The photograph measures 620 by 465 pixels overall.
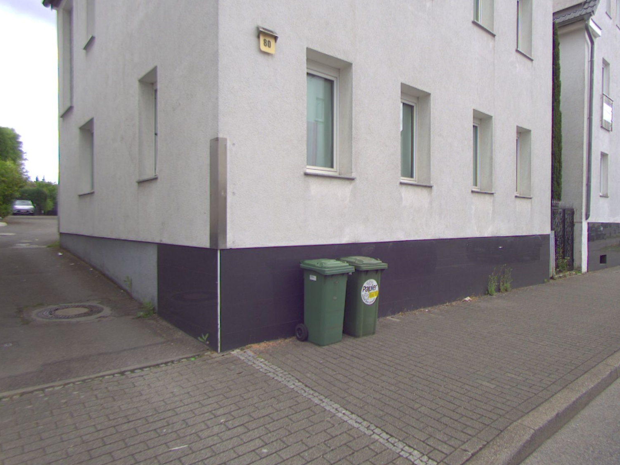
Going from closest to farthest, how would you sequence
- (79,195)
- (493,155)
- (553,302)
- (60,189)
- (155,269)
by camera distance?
1. (155,269)
2. (553,302)
3. (493,155)
4. (79,195)
5. (60,189)

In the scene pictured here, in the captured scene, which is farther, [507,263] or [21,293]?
[507,263]

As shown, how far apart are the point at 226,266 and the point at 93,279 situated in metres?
4.44

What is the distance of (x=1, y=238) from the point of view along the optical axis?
14.7 metres

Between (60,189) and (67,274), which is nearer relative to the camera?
(67,274)

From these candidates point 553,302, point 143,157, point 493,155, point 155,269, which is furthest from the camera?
point 493,155

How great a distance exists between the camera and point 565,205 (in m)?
12.1

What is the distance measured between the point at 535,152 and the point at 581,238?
4161 millimetres

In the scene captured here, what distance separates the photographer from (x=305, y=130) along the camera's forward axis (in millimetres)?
5414

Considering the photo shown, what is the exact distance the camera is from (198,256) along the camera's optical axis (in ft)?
15.6

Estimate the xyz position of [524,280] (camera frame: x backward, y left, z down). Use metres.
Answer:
(-8.87, -4.75, 1.01)

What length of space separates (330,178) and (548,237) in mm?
7101

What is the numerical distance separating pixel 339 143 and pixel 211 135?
6.45ft

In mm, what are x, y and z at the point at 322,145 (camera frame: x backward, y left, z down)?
(-5605, -174, -1140)

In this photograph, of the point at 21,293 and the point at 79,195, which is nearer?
the point at 21,293

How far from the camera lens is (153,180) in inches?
230

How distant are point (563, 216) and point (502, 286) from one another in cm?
453

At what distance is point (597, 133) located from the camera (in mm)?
12214

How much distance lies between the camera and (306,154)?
5194 mm

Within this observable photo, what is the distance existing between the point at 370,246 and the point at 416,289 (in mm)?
1242

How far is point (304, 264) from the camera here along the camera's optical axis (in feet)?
15.7

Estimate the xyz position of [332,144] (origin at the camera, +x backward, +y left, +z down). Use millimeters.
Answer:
(-5774, -323, -1197)

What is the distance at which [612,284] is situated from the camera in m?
9.34
